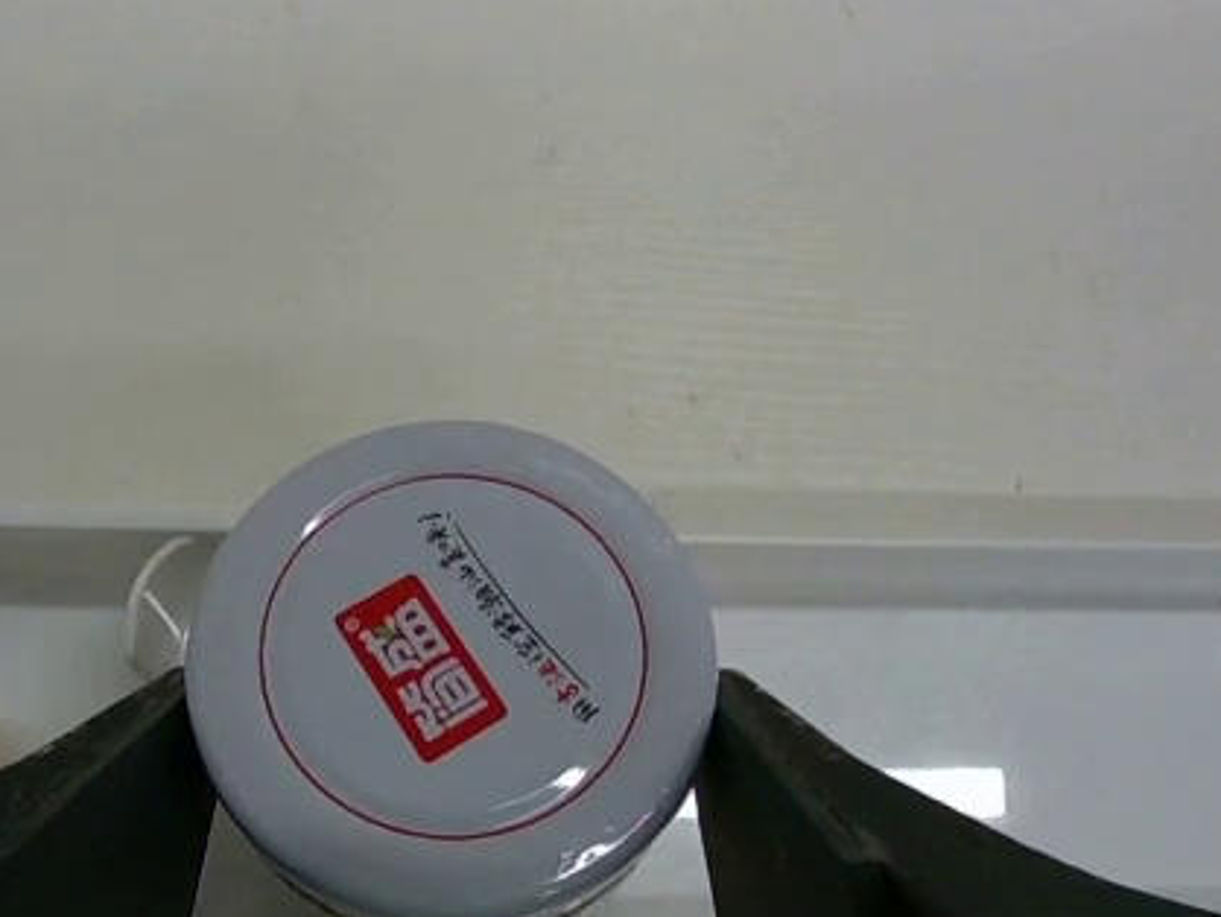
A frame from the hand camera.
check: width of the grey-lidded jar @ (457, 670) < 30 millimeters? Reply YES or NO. NO
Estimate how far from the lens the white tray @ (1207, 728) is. The estimated depth of the white tray @ (1207, 728) from the camera is 240 millimeters.
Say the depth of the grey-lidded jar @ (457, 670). Along the camera's viewing axis, the grey-lidded jar @ (457, 670) is 131 millimeters out.
